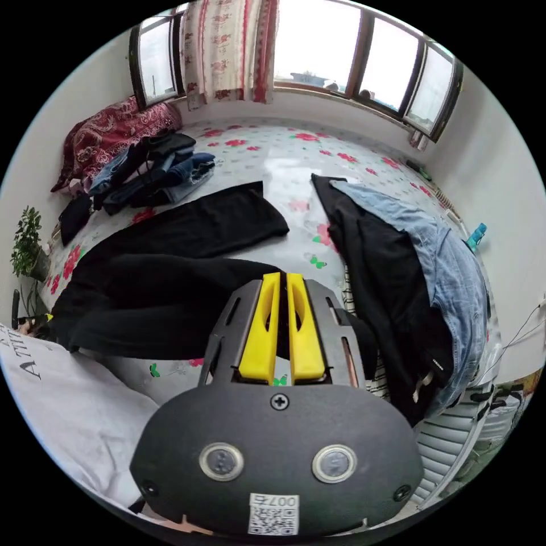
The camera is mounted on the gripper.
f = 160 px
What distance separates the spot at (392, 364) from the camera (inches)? 11.2
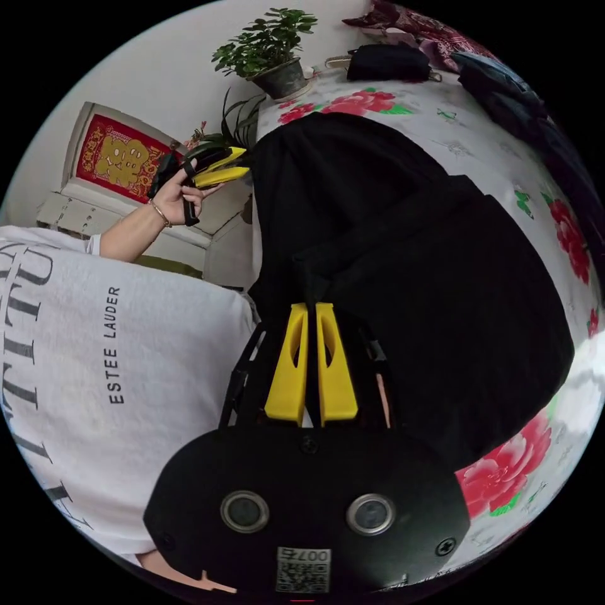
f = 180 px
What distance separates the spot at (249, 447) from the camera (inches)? 1.7
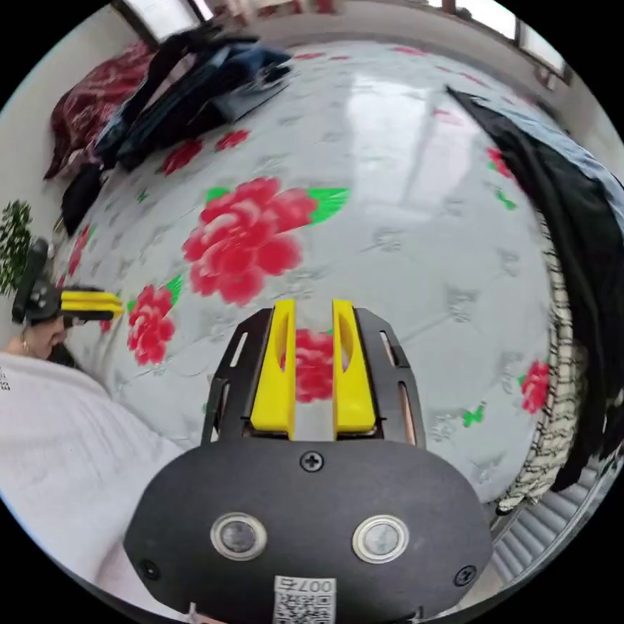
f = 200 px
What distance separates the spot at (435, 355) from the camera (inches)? 7.8
